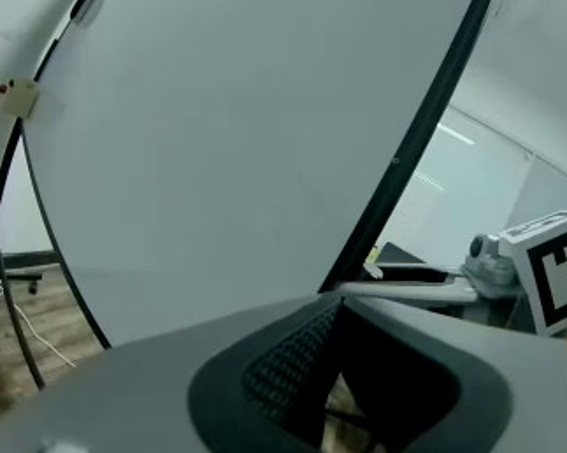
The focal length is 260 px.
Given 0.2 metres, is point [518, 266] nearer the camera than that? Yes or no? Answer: yes
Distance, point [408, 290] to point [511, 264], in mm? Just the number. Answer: 76
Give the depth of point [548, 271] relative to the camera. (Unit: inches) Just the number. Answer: 4.6
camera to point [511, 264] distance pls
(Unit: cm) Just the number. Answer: 14.5
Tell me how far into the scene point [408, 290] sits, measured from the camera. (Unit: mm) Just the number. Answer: 172
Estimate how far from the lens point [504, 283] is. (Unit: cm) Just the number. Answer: 14.4
